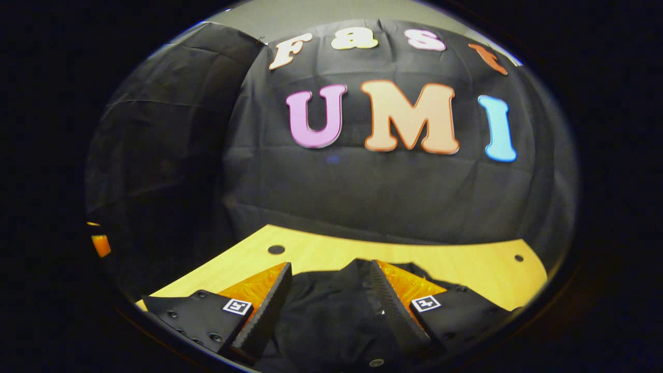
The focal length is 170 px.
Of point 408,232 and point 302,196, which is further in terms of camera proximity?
point 302,196

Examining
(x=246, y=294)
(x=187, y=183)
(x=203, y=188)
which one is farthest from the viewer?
(x=203, y=188)

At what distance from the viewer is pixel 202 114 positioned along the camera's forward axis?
1.948 ft

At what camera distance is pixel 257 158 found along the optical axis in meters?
0.82

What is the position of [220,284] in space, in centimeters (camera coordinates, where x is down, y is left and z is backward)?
(21.9, 25.3, -29.6)

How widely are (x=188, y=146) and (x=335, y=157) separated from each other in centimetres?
75.2

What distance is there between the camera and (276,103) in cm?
68.6

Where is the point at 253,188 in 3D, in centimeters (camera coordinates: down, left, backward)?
(-9.3, 41.7, -88.6)

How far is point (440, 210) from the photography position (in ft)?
1.81

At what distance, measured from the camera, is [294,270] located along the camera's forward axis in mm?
396

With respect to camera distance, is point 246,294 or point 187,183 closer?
point 246,294

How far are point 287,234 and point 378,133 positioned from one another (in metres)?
0.54

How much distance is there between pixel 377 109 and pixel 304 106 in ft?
1.06

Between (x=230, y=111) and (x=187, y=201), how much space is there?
2.135ft

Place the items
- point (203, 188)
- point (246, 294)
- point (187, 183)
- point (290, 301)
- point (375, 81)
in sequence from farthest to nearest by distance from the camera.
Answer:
1. point (203, 188)
2. point (187, 183)
3. point (375, 81)
4. point (290, 301)
5. point (246, 294)

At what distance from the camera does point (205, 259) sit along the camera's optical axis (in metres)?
0.83

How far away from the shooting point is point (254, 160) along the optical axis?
0.83 m

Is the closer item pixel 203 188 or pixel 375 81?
pixel 375 81

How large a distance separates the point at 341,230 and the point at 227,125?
946mm

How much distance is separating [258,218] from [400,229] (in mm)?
760

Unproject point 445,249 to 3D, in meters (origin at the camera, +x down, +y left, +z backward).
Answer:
(0.178, -0.390, -0.449)

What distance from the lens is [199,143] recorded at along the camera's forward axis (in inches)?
26.12

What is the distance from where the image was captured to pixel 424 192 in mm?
561
